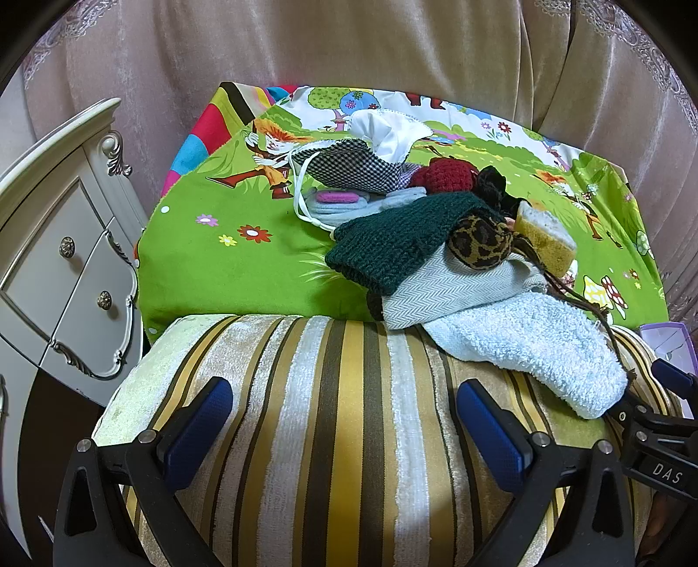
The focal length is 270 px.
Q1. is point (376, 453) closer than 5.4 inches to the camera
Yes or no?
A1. Yes

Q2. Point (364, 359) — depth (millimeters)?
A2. ~127 millimeters

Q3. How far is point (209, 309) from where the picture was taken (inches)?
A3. ~8 inches

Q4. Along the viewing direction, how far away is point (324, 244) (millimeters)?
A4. ~247 millimeters

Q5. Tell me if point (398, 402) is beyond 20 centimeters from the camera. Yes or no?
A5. No

